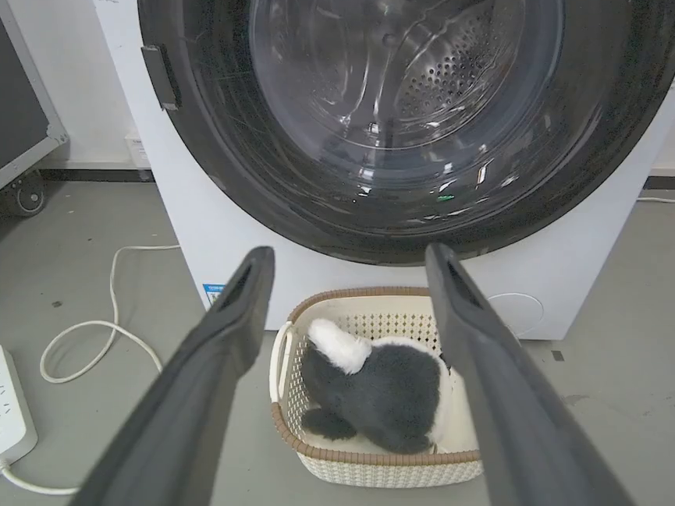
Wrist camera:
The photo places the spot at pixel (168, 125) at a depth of 44.0 cm.
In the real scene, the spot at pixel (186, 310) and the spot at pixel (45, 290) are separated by 35.3 cm, point to point.
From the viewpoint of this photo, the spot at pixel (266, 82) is 41.9 cm away.
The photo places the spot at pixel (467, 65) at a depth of 40.0 cm.
